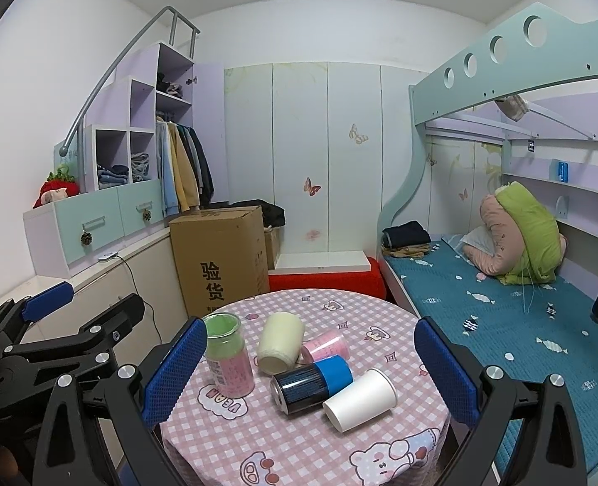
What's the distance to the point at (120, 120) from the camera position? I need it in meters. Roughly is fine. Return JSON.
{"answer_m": 0.93}
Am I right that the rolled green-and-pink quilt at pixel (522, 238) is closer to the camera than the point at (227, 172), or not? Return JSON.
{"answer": true}
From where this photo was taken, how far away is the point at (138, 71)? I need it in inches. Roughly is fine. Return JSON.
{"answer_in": 41}
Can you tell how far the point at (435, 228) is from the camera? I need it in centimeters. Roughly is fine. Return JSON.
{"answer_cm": 183}
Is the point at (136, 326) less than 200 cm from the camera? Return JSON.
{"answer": true}
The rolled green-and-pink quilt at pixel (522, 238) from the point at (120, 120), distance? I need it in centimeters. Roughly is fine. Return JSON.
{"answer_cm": 222}
